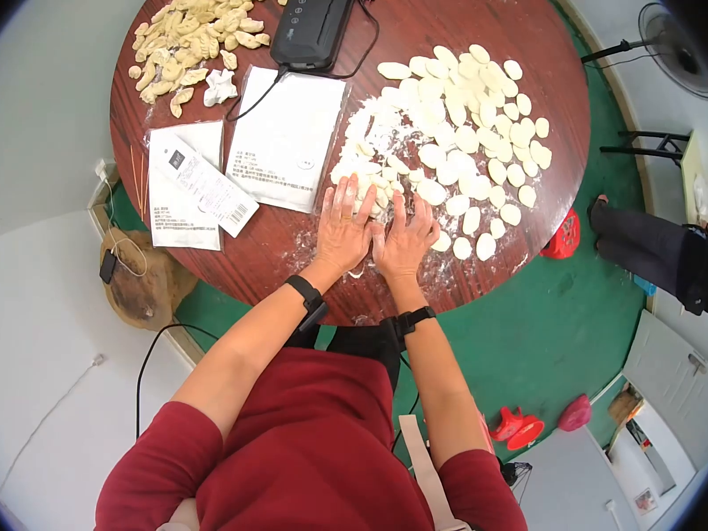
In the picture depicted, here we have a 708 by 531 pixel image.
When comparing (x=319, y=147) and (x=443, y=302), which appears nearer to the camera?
(x=319, y=147)

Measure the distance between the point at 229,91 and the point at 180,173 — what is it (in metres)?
0.181

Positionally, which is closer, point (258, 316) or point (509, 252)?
point (258, 316)

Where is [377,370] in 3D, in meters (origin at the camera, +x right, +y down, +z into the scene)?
(0.048, 0.206, 0.508)

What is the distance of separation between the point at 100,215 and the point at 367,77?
5.071ft

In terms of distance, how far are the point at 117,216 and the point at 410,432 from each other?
69.42 inches

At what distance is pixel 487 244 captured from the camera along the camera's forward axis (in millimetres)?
525

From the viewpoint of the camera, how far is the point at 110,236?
0.819 meters

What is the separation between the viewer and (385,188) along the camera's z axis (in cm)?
47.2

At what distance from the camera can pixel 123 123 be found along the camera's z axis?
0.394 m

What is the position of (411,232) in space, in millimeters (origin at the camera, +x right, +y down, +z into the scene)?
(99, -58, 463)

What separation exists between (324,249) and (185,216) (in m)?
0.291

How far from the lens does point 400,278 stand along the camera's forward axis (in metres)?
0.471

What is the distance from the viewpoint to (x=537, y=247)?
1.761 ft

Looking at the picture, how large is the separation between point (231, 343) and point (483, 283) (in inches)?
20.09

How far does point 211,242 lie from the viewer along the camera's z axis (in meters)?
0.485

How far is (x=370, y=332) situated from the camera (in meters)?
0.683

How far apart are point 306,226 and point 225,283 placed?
0.735 ft

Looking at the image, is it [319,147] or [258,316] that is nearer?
[258,316]

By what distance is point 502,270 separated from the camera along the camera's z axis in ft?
1.799

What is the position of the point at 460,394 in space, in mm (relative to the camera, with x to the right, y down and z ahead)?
(150, 178, 328)
